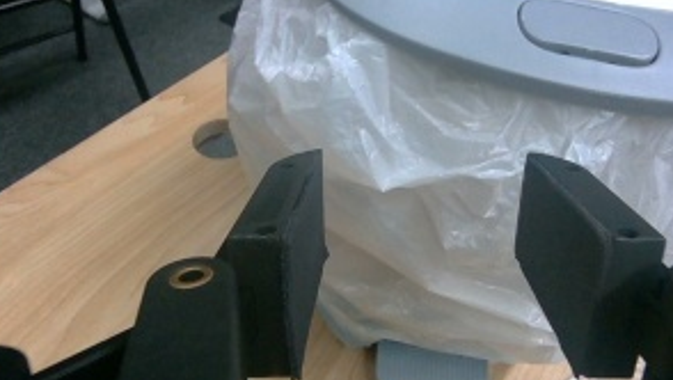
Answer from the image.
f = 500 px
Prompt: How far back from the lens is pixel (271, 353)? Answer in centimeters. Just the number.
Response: 8.2

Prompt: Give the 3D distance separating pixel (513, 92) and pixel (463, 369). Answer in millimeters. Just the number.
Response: 207

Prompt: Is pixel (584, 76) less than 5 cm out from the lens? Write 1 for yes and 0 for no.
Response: 0

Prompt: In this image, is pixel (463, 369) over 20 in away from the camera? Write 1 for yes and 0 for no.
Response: 0

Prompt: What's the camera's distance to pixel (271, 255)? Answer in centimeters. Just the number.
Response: 7.7

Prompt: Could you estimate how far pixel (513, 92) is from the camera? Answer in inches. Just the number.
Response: 5.3

